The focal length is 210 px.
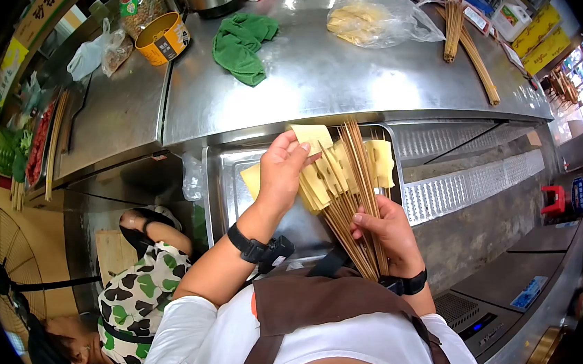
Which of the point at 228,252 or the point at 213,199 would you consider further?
the point at 213,199

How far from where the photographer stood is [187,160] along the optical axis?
42.3cm

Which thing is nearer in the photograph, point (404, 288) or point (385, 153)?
point (404, 288)

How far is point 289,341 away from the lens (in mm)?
164

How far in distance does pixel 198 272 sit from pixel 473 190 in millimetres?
1660

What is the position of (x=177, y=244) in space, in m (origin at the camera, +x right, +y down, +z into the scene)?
(-0.289, 0.157, 0.465)

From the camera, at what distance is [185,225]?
3.652ft

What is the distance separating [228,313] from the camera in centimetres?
20.4

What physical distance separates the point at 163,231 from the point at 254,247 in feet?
1.155

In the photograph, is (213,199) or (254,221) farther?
(213,199)

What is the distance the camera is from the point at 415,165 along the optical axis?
45.32 inches

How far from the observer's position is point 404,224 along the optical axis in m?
0.291

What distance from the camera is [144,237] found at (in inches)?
19.94

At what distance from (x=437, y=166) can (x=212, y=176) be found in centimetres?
132.5

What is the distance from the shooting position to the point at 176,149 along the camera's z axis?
15.95 inches

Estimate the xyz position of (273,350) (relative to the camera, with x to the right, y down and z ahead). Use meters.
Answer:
(-0.017, 0.153, 0.146)

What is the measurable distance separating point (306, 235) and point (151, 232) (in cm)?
42.7

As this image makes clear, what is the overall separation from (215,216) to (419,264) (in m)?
0.370

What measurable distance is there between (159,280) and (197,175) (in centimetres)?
25.2

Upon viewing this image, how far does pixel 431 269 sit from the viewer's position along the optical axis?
3.421ft

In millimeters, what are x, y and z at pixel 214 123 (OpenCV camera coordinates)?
(-134, -102, 342)
